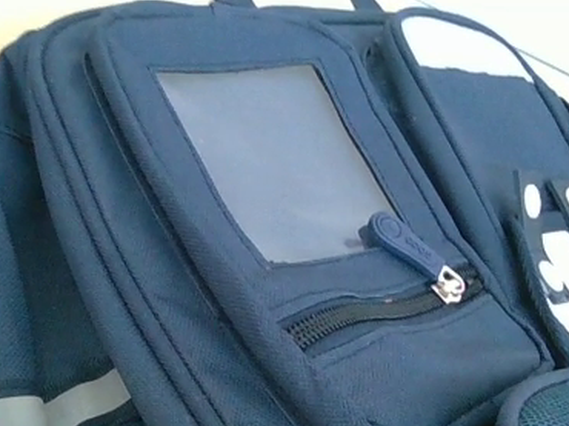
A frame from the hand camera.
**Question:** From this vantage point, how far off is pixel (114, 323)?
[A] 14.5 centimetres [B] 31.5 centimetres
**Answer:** A

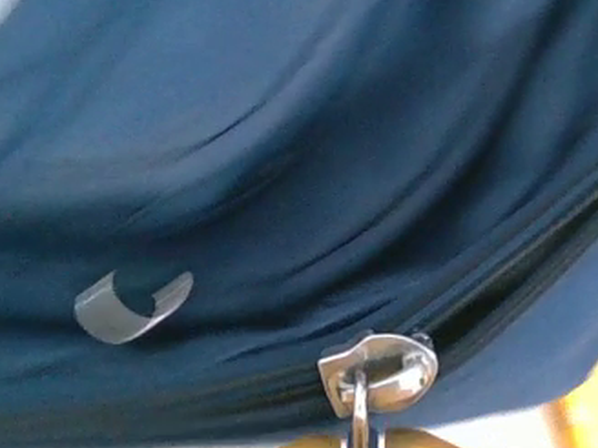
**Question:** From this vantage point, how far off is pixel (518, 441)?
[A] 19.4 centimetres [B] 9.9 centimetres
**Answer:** A

